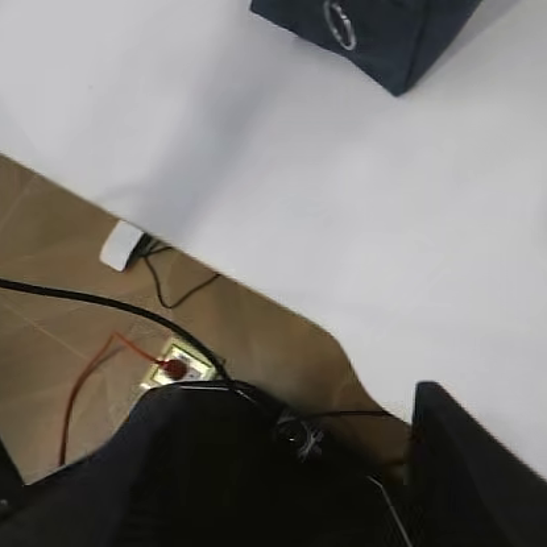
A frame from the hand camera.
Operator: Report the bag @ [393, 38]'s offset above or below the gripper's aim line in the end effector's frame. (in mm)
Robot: 51 up
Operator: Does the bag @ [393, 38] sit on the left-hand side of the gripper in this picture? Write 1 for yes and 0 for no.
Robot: 0
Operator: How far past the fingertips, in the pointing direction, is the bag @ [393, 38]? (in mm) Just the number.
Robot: 297
